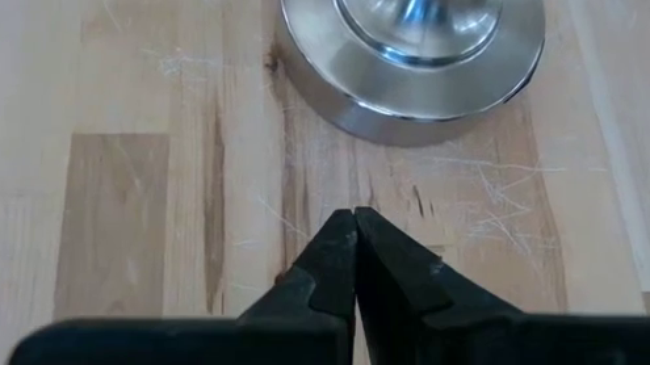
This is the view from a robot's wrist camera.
the depth at pixel (239, 170)?
A) 196 mm B) 70 mm C) 117 mm D) 42 mm

A) 196 mm

Tell me the distance from the viewpoint to pixel (465, 93).
A) 181 mm B) 303 mm

A) 181 mm

Estimate the distance between the camera and pixel (414, 330).
A) 101 mm B) 63 mm

B) 63 mm

